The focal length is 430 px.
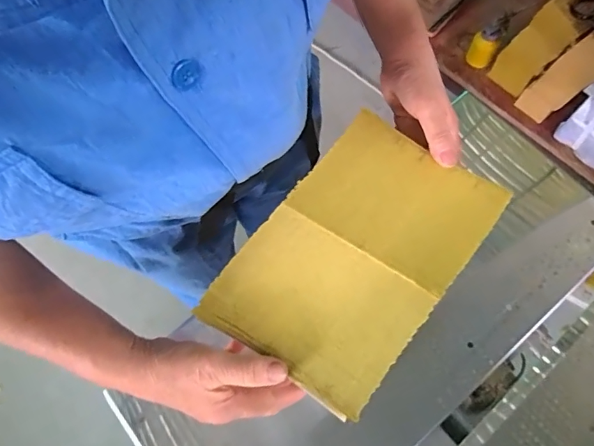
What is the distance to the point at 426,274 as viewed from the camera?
36.4 cm

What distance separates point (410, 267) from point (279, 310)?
11.8 cm

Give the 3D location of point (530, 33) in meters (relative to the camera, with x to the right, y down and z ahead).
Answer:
(0.487, -0.395, 0.888)

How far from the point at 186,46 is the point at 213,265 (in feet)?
1.77

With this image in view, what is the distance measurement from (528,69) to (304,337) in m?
0.89

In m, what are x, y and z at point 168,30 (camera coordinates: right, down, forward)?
(-0.059, -0.087, 0.194)

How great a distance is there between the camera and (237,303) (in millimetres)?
361

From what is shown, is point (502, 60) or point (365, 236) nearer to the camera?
point (365, 236)

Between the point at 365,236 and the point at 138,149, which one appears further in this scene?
the point at 365,236

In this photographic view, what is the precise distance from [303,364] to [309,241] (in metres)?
0.10

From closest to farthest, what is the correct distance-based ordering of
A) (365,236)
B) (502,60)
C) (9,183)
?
(9,183) < (365,236) < (502,60)

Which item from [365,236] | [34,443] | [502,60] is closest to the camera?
[365,236]

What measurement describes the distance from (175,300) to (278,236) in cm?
65.2

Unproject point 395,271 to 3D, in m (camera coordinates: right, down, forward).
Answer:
(0.084, 0.042, 0.367)

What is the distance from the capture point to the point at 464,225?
0.38 meters

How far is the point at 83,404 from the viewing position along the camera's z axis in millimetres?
1209

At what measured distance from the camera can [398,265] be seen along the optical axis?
368 millimetres

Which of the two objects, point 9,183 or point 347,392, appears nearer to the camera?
point 9,183

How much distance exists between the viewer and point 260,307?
36.0cm

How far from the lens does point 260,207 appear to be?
2.376 feet

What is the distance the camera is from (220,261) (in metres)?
0.72

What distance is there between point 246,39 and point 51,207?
0.435 feet

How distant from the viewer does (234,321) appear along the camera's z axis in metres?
0.36
